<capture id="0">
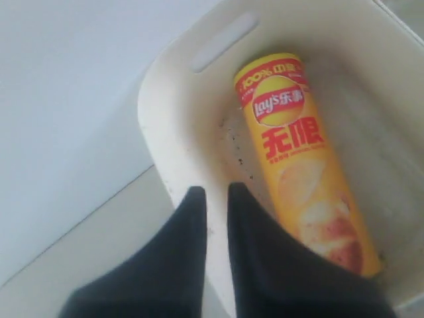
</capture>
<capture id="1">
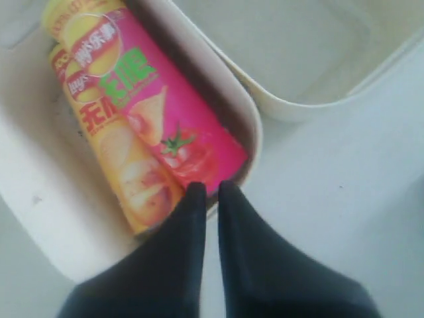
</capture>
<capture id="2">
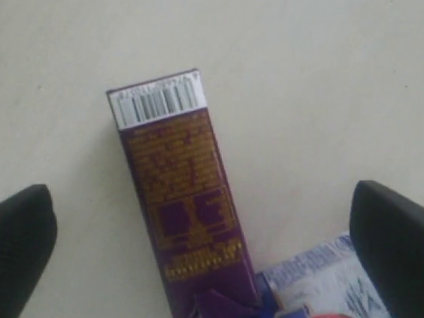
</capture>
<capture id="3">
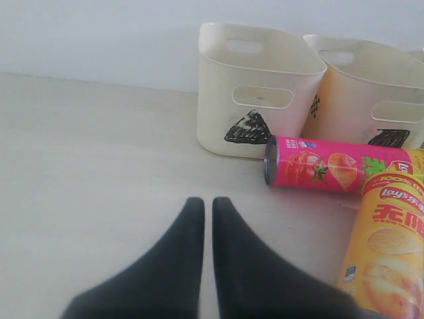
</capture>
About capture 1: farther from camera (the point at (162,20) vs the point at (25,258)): point at (162,20)
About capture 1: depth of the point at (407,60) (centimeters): 35.3
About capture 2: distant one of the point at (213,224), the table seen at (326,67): table seen at (326,67)
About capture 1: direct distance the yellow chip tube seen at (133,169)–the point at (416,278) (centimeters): 26.4
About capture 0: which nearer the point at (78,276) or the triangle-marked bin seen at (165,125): triangle-marked bin seen at (165,125)
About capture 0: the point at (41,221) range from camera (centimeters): 43.2
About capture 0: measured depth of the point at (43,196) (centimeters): 38.6
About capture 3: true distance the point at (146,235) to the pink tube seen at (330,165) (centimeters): 23.1
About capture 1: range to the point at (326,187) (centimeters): 35.0
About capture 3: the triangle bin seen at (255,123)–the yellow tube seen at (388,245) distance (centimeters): 22.1
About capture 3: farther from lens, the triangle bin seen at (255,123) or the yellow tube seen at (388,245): triangle bin
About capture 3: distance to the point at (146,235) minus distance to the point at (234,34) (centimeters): -27.6
